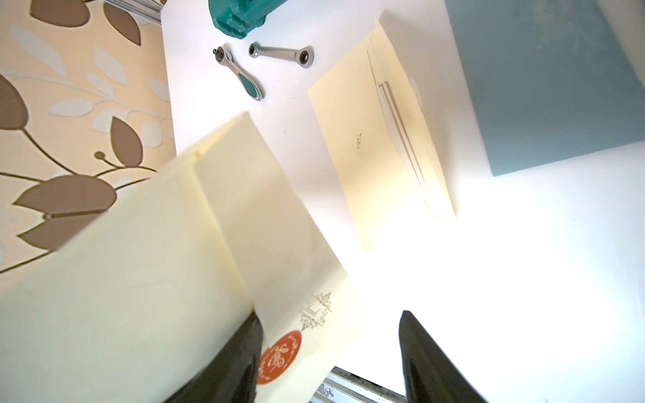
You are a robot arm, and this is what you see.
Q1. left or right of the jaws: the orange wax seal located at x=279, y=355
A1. left

